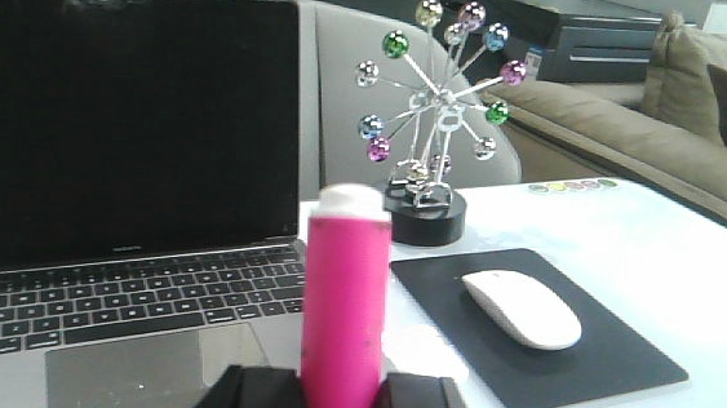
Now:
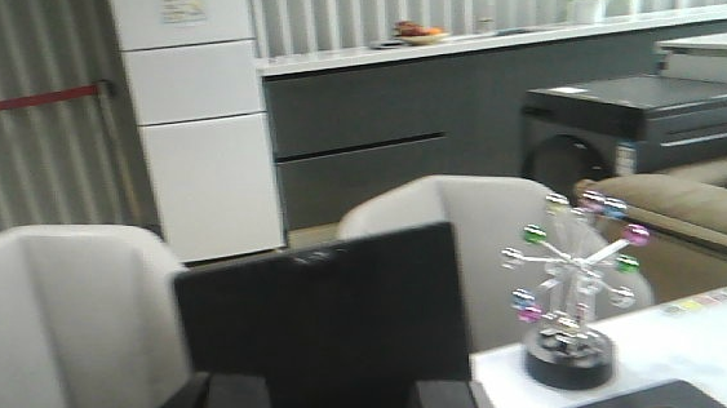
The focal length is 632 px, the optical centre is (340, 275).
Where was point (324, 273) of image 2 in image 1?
[105, 25]
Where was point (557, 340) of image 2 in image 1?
[405, 189]
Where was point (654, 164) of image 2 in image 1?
[558, 77]
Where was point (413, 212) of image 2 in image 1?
hidden
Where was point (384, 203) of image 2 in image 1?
hidden
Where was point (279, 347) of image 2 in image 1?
[31, 119]
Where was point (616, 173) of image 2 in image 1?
hidden
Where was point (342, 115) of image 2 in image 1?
out of view
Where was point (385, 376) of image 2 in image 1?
[183, 188]
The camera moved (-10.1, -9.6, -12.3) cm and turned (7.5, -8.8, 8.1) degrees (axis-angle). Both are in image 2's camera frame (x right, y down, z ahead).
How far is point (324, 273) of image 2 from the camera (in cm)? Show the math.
Match in image 1: (105, 25)
Lens distortion: small
With the camera's turn undone = (105, 25) rotated by (-7.5, 8.8, -8.1) degrees = (193, 151)
Parallax in x = 193 - 324 = -131 px
Pixels from centre = 193 - 340 = -147 px
Depth = (focal length * move right - pixels from centre * move ahead) / parallax = (632 * (-10.1) - (-147) * (-12.3)) / (-131) = (-6383.2 - 1808.1) / (-131) = -8191.3 / (-131) = 62.5 cm
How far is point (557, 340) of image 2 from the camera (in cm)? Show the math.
Match in image 1: (405, 189)
Lens distortion: small
With the camera's turn undone = (405, 189) rotated by (-7.5, 8.8, -8.1) degrees = (497, 256)
Parallax in y = 256 - 340 = -84 px
Pixels from centre = 256 - 275 = -19 px
Depth = (focal length * move down - pixels from centre * move ahead) / parallax = (632 * (-9.6) - (-19) * (-12.3)) / (-84) = (-6067.2 - 233.7) / (-84) = -6300.9 / (-84) = 75.0 cm
